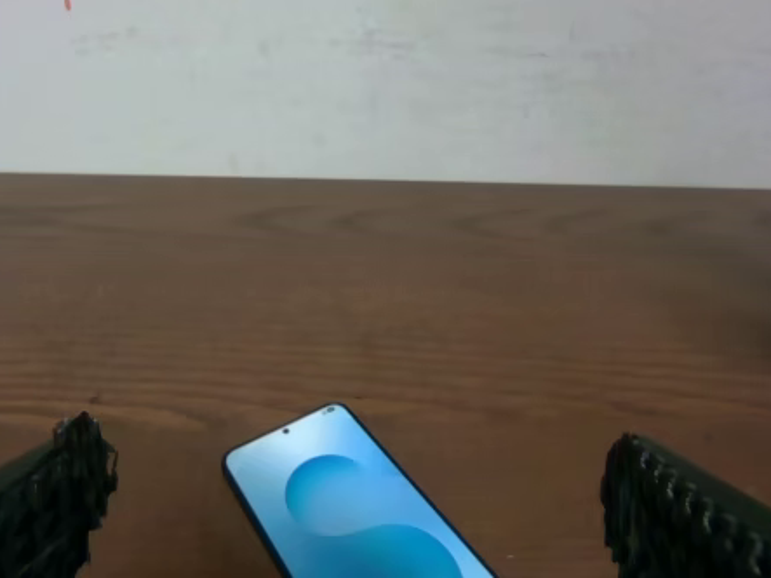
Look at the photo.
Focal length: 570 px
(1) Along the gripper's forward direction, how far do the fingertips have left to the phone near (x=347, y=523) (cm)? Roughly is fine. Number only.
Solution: 11
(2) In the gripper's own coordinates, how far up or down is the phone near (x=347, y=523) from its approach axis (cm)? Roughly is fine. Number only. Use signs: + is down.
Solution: 15
